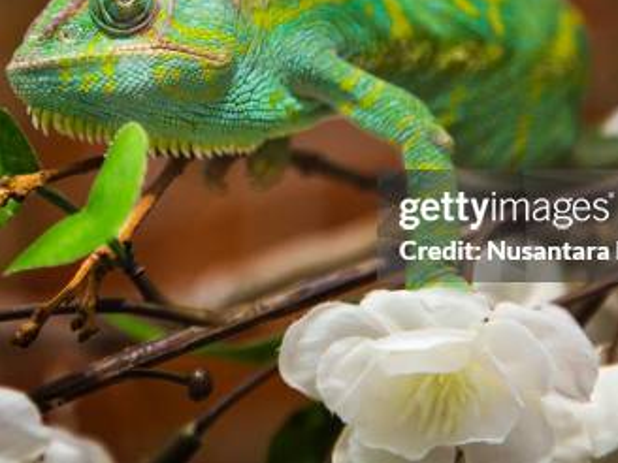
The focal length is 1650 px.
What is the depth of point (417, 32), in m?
0.37
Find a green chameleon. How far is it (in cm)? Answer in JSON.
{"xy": [308, 31], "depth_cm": 34.3}
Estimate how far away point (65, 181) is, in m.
0.31
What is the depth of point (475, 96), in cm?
39.1
